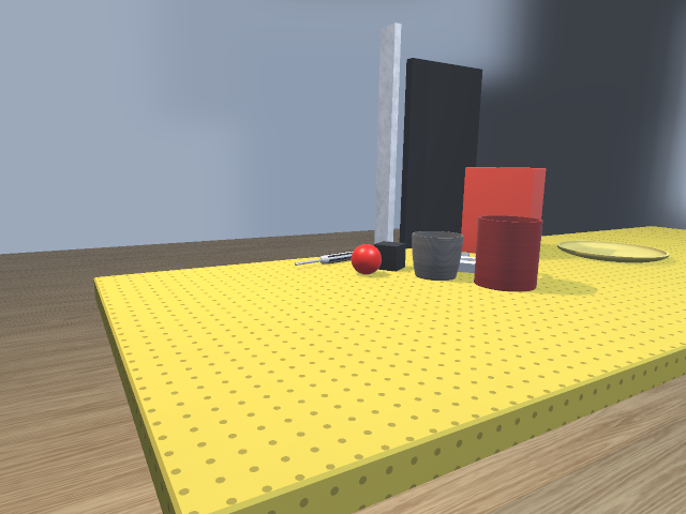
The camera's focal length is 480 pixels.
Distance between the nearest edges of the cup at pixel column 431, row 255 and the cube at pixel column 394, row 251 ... 2.4 cm
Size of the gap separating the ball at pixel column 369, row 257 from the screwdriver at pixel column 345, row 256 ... 6.1 cm
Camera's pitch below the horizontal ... 11 degrees
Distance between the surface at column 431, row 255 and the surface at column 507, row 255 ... 9.7 cm
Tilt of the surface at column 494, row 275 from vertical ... 0 degrees
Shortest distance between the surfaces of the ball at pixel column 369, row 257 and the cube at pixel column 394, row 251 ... 1.7 cm
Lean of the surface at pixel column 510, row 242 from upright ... 0 degrees
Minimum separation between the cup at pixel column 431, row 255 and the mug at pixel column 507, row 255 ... 1.9 cm
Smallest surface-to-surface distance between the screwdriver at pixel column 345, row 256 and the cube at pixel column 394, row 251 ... 5.1 cm
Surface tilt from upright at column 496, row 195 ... 0 degrees
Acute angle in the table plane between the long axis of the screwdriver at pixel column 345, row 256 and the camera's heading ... 47 degrees
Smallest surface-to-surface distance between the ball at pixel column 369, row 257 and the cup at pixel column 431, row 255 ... 4.4 cm
